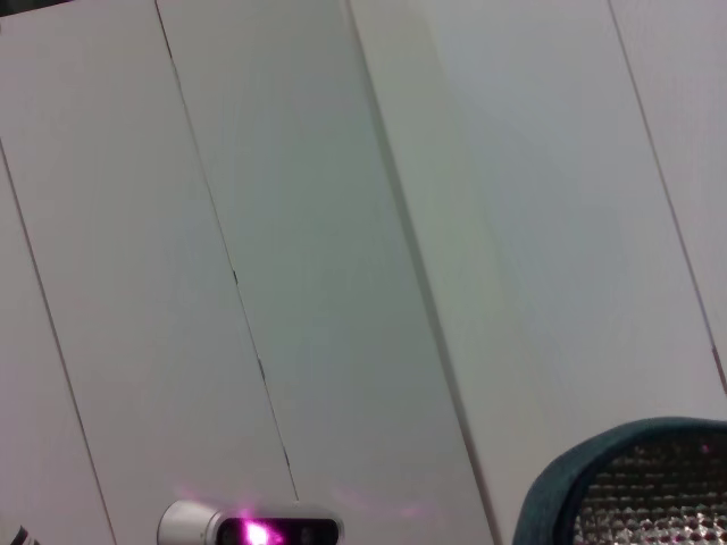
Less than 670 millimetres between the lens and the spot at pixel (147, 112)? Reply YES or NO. NO.
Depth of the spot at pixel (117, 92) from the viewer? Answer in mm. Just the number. 1521
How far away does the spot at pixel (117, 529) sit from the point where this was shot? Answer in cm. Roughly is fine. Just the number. 141
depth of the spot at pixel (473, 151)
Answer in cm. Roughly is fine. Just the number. 102
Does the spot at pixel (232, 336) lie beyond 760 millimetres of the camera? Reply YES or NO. YES.
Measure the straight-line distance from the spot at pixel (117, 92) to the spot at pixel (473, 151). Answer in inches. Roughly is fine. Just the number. 35
